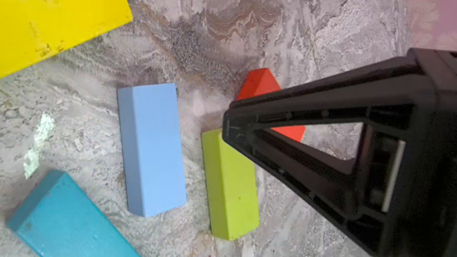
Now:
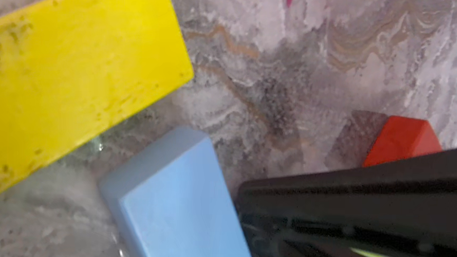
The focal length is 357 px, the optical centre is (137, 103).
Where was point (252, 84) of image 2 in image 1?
[165, 38]
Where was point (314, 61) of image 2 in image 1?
[199, 31]
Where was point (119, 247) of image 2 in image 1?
[97, 119]
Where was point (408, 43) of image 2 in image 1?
[256, 29]
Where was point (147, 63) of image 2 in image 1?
[110, 8]
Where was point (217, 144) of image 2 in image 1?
[148, 70]
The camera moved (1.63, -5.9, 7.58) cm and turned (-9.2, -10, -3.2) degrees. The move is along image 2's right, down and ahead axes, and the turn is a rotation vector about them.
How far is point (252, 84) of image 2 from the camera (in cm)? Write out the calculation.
In image 1: (165, 38)
Lens distortion: small
Corrected for the turn = (165, 38) rotated by (9.2, 10, 3.2) degrees = (238, -23)
Parallax in y = -23 − 84 = -107 px
Pixels from centre = -23 − 103 = -126 px
Depth = (focal length × move down − pixels from centre × move ahead) / parallax = (357 × (-5.9) − (-126) × 7.58) / (-107) = (-2106.3 − (-955.08)) / (-107) = -1151.22 / (-107) = 10.8 cm
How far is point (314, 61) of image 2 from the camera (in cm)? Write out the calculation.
In image 1: (199, 31)
Lens distortion: small
Corrected for the turn = (199, 31) rotated by (9.2, 10, 3.2) degrees = (277, -31)
Parallax in y = -31 − 61 = -92 px
Pixels from centre = -31 − 103 = -134 px
Depth = (focal length × move down − pixels from centre × move ahead) / parallax = (357 × (-5.9) − (-134) × 7.58) / (-92) = (-2106.3 − (-1015.72)) / (-92) = -1090.58 / (-92) = 11.9 cm
